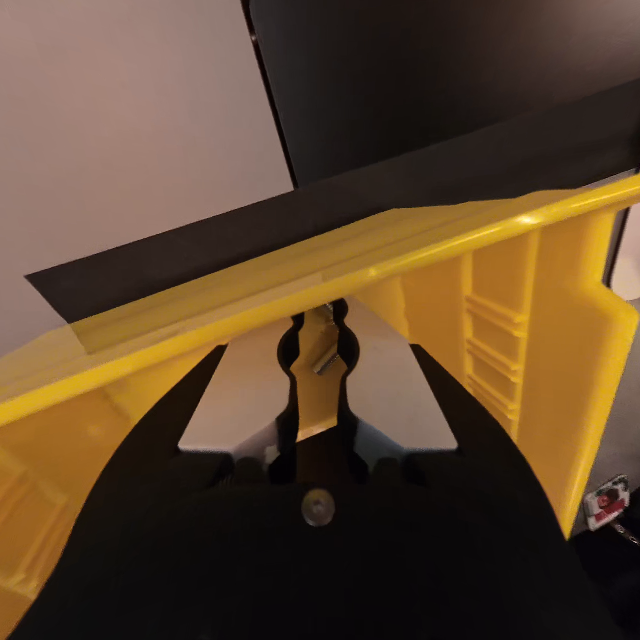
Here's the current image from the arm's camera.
Query: Need depth of the spot at (311, 42) from the camera.
Result: 4.4 inches
Query: How far away from the viewer does the spot at (481, 570) sit?
Result: 1.6 inches
Query: When you look at this photo, can you tell me which of the two, the spot at (563, 33) or the spot at (590, 437), is positioned farther away from the camera that took it?
Result: the spot at (563, 33)
Query: What's the camera depth reading for the spot at (567, 123)?
Result: 5.9 inches
Query: How far off is the spot at (546, 54) from whoever took this picture?
Result: 5.2 inches
Query: How far back from the lens is the spot at (71, 517)?
Result: 4.5 inches
Query: How far from the spot at (311, 42) is the spot at (590, 437)?
Result: 7.2 inches
